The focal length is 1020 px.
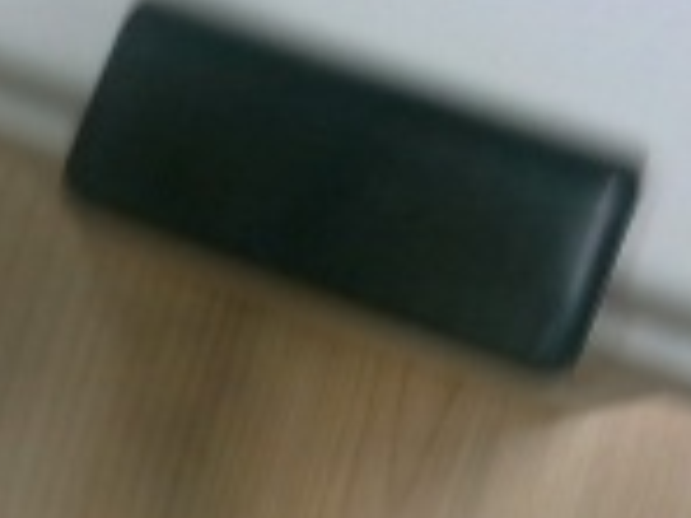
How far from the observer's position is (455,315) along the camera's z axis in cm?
12.8

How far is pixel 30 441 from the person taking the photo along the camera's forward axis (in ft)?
0.870

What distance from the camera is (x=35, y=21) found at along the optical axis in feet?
0.455

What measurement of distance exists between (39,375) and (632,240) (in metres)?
0.182

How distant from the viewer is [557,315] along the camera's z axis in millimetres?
128

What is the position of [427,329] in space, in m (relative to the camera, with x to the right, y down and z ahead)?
(0.010, 0.009, 0.128)

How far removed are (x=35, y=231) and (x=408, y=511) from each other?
0.421 feet

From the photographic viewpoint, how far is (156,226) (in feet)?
0.423

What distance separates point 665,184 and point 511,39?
28 mm

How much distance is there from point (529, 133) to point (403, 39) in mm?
22

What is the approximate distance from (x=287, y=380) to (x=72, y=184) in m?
0.151

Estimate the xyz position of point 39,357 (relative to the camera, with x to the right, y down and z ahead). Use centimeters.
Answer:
(-8.4, 2.7, 27.1)

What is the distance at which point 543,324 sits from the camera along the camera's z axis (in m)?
0.127

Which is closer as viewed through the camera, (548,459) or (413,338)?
(413,338)

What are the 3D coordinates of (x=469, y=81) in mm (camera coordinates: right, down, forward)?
(16, -23, 140)

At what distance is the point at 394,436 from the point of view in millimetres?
271

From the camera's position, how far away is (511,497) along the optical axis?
10.61 inches

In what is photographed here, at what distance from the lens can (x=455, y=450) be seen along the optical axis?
271mm

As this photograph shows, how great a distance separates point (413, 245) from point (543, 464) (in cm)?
16.0
